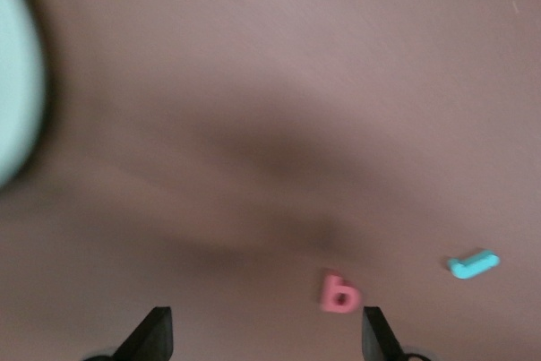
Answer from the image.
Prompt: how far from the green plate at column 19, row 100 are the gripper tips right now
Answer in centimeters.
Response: 19.1 cm.

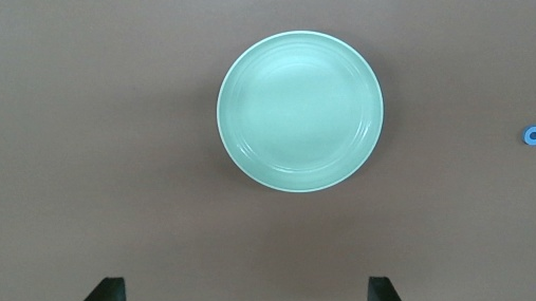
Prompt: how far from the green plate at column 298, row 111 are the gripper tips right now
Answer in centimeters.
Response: 35.8 cm.

